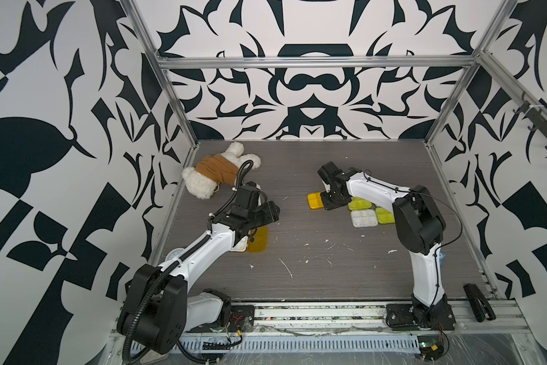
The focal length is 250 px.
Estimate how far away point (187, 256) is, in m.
0.47
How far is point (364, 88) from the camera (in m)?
1.07
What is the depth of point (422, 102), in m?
1.12
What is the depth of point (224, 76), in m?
1.01
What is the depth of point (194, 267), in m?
0.47
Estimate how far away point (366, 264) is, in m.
0.86
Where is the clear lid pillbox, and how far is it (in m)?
(360, 218), 0.961 m
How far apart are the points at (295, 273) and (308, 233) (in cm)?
14.8
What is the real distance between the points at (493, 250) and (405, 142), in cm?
57.9
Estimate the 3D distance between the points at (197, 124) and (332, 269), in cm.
88.9
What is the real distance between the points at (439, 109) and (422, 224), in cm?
80.8
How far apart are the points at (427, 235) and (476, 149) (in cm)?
62.8
